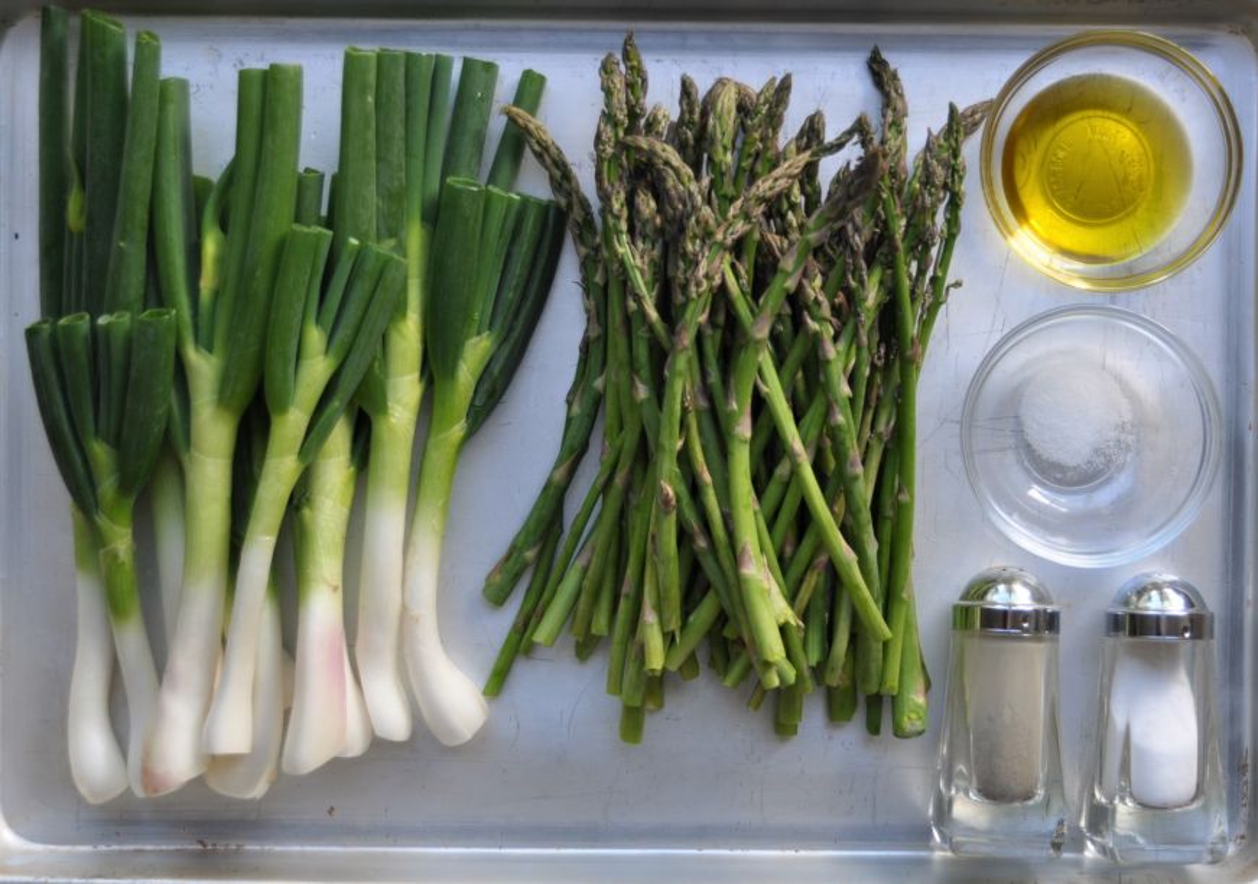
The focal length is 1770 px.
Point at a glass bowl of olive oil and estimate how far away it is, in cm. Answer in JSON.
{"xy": [1111, 161], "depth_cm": 63.9}
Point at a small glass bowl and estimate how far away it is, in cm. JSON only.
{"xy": [1091, 435], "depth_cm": 64.4}
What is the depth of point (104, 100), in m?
0.617
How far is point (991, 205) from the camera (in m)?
0.642
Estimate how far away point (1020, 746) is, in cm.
62.2
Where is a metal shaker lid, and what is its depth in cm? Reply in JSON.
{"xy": [1007, 605], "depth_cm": 62.1}
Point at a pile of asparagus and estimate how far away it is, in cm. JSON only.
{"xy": [744, 399], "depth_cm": 60.3}
